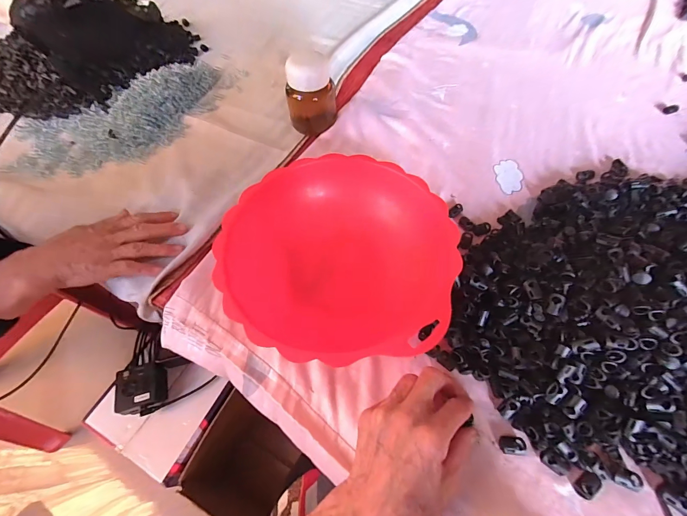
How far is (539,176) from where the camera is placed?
0.447m

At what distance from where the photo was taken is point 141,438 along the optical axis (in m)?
0.590

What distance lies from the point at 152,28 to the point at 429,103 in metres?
0.583

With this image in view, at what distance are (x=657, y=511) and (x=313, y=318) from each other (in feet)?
1.051

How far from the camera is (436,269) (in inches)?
12.36

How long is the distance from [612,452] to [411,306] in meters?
0.210

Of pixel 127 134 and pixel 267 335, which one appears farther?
pixel 127 134

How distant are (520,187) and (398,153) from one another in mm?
182

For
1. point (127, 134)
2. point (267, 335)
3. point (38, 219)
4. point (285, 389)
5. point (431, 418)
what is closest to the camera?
point (431, 418)

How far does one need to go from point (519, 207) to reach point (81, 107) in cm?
74.4

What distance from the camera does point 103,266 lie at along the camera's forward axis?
37.1 centimetres

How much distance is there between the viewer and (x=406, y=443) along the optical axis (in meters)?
0.235

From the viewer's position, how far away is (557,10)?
2.367ft

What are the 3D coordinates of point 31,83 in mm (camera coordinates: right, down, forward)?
(-559, -312, 564)

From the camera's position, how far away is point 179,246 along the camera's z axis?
404mm

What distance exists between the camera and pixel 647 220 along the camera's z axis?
0.354 meters

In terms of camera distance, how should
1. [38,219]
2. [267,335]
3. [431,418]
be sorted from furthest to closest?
[38,219], [267,335], [431,418]

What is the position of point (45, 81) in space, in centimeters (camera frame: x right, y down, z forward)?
(-53.1, -31.4, 56.1)

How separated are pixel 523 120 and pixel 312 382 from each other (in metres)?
0.515

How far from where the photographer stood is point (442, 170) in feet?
1.523

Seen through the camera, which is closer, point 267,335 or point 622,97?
point 267,335

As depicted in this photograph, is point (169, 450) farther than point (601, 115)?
Yes

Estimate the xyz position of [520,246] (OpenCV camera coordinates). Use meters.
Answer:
(0.204, -0.013, 0.361)
